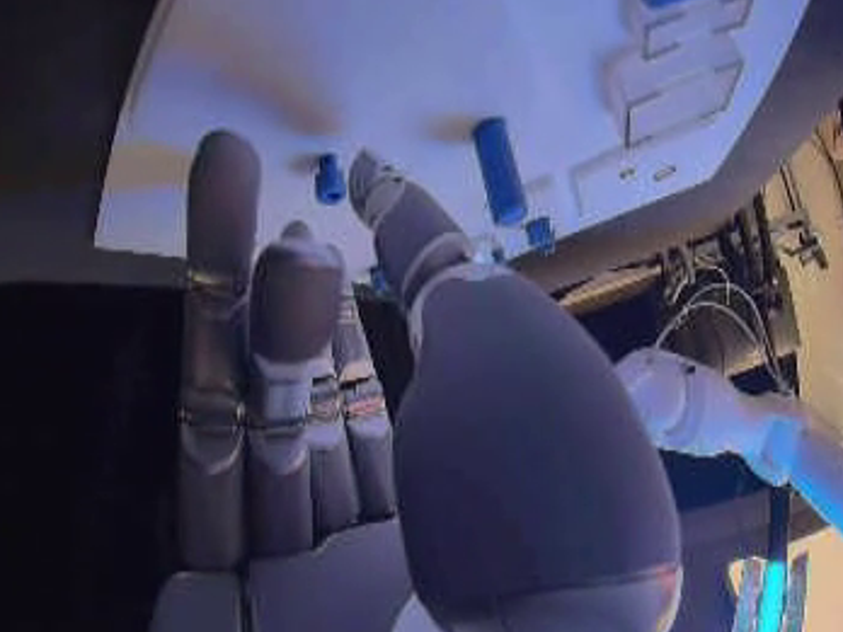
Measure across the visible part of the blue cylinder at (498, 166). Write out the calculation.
True size ≈ 4.1 cm
Endpoints: (487, 119), (513, 225)
Size in pixels = sqrt((513 - 487)^2 + (225 - 119)^2) = 109 px
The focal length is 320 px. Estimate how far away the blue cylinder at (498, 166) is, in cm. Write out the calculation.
Distance = focal length * true size / size in pixels = 320 * 4.1 / 109 = 12.0 cm
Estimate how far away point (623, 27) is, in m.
0.10
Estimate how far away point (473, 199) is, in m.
0.21
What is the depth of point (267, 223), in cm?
17.4
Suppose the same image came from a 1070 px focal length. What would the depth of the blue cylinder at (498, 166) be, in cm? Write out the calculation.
Distance = focal length * true size / size in pixels = 1070 * 4.1 / 109 = 40.2 cm
